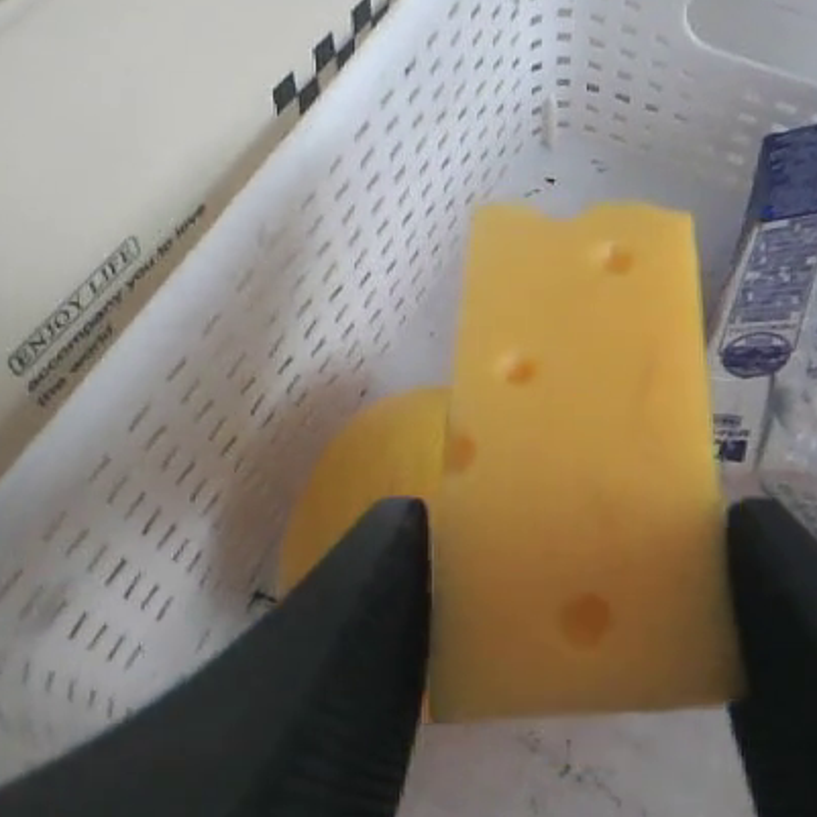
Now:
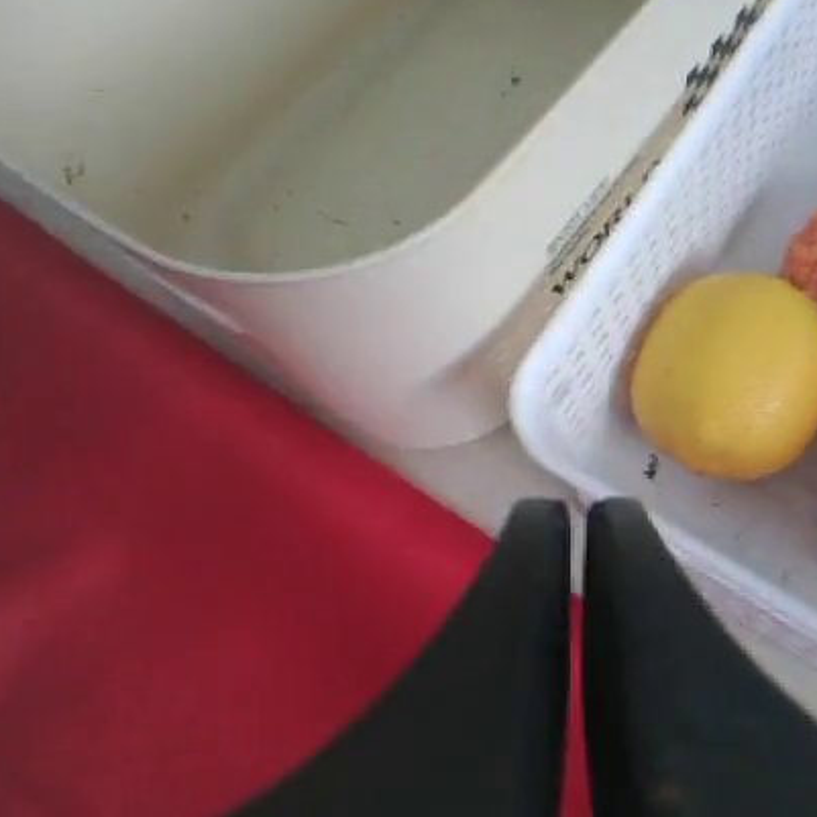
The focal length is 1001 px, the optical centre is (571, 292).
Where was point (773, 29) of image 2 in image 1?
[409, 34]
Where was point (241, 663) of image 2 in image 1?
out of view
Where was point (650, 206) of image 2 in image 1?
[202, 281]
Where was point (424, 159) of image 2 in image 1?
out of view
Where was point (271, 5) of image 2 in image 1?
out of view
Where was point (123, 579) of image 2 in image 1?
out of view
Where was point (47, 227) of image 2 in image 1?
out of view
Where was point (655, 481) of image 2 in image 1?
hidden
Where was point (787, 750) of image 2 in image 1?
on the gripper
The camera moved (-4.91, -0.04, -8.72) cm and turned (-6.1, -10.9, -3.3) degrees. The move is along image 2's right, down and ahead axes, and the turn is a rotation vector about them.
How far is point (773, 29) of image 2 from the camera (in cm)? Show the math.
In image 1: (409, 34)
Lens distortion: small
Without the rotation = (409, 34) rotated by (6.1, 10.9, 3.3) degrees = (617, -84)
Parallax in x = 617 - 773 = -156 px
Pixels from centre = 617 - 571 = 46 px
Depth = (focal length * move right - pixels from centre * move ahead) / parallax = (1001 * (-4.91) - 46 * (-8.72)) / (-156) = (-4914.91 - (-401.12)) / (-156) = -4513.79 / (-156) = 28.9 cm
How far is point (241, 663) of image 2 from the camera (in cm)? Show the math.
In image 1: out of view, so can't triangulate
Depth by eye ~ 30.1 cm
